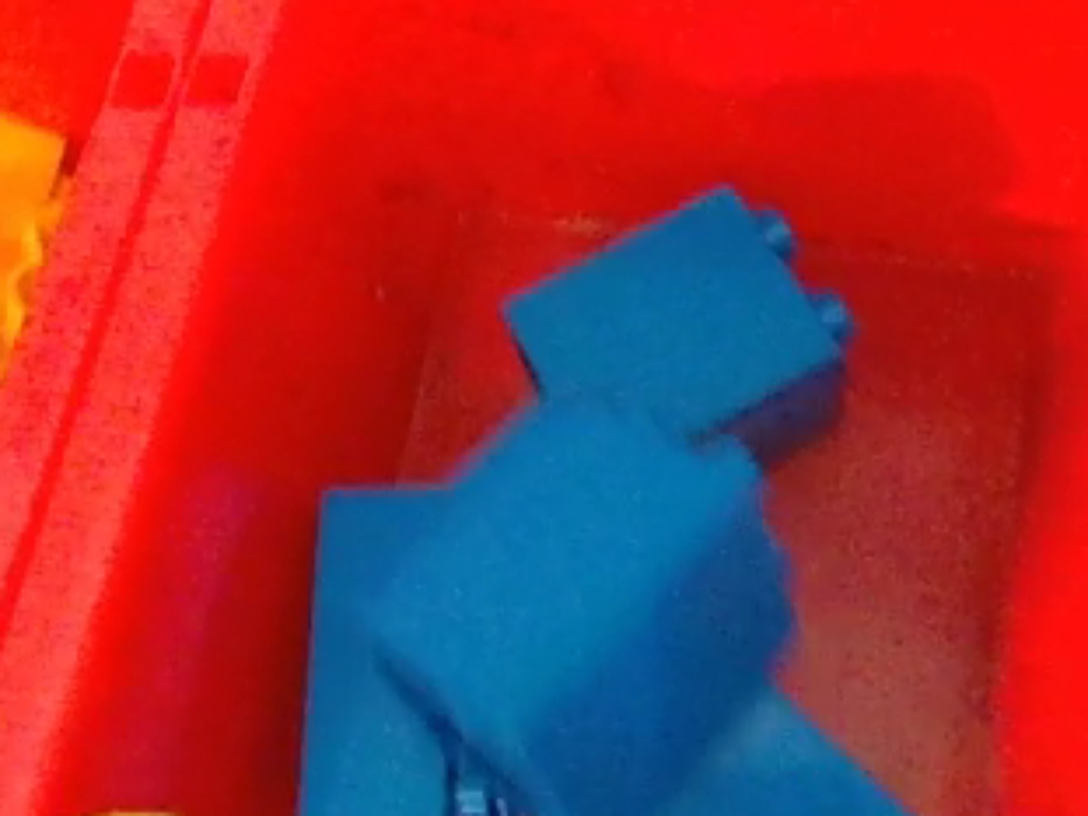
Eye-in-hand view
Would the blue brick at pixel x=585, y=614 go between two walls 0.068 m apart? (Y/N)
Y

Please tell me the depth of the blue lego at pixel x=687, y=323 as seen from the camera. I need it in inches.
7.5 in

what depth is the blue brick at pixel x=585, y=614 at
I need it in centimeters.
15.6 cm

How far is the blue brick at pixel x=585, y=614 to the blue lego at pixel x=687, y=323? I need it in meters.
0.051 m

